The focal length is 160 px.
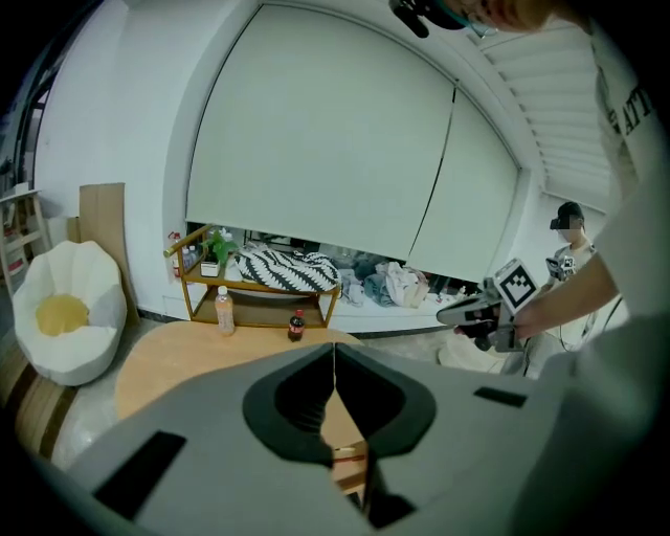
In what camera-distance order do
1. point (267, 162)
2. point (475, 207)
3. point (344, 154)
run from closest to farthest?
point (267, 162)
point (344, 154)
point (475, 207)

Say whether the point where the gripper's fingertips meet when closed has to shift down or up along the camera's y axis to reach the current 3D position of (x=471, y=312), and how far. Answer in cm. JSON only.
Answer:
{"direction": "down", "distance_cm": 2.5}

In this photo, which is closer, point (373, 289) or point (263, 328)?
point (263, 328)

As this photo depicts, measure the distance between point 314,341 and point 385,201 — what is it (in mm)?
1028

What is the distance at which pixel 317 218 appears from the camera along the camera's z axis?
1016 mm

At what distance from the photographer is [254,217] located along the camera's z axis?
910mm

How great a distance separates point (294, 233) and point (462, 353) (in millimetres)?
1760

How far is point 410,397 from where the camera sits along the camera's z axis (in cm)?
4.9

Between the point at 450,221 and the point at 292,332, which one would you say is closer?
the point at 292,332

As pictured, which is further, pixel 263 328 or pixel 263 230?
pixel 263 230

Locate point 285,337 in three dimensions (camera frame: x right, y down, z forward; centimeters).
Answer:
(-22.6, 30.6, 65.1)

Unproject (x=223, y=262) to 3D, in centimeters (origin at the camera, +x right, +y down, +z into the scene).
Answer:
(-48.0, -2.8, 59.1)

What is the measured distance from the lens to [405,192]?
3.551ft

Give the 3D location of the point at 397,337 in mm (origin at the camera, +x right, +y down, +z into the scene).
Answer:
(644, 728, 1533)

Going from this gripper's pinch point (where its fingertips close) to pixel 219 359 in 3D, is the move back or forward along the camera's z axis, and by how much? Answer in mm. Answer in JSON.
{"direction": "forward", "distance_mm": 340}

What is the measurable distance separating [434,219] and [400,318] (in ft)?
3.17

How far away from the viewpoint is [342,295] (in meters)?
1.18

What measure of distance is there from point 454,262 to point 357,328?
4.435 ft

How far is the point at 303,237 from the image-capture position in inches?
41.15

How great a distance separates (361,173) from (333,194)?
0.792 feet

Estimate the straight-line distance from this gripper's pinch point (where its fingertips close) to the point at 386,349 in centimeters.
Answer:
150.3

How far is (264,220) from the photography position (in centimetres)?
93.4

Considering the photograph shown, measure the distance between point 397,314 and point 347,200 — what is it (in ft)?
3.42

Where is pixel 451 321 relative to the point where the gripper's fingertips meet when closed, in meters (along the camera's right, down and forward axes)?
(0.212, 0.048, 0.144)

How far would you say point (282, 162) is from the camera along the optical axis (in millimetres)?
815

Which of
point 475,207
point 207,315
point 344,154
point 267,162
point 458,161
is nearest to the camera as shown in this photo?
point 207,315

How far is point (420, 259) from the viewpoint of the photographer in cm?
140.5
